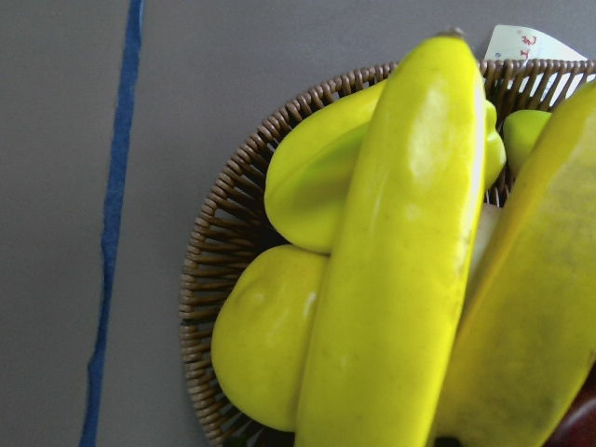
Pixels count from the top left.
**Quick sanity check: pixel column 110, row 81 more than 40 cm out from the camera? True or false?**
False.

**Please report the distance between the lens and pixel column 417, row 433. Answer in centimetres.**
12.5 cm.

**How far does pixel column 517, row 398 lie from the point of view of this shot (centimetres)?**
13.0 cm.

**Less than 20 cm from the camera: is that where pixel column 453, row 47 is? True or false?**
True.

**Need the farther of pixel column 256, row 142 and pixel column 467, row 70 from the camera.**
Pixel column 256, row 142.

